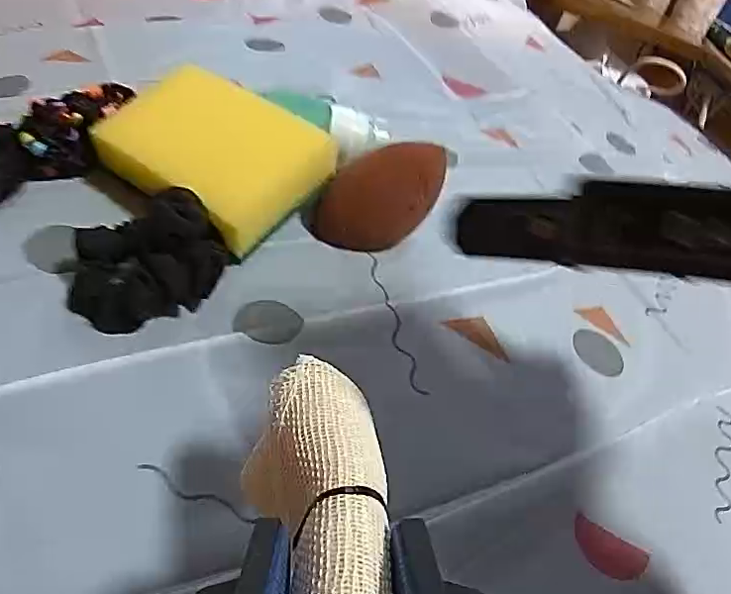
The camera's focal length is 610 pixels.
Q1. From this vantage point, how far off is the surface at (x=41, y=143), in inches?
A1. Around 10.1 inches

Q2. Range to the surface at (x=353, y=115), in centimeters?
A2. Around 33.1 centimeters

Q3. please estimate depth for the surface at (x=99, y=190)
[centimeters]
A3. Around 27.7 centimeters

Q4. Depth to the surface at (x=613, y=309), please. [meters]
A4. Around 0.330 meters

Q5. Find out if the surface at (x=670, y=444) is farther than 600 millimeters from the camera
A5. No

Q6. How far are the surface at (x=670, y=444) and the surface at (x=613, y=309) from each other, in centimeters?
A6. Around 9.2 centimeters

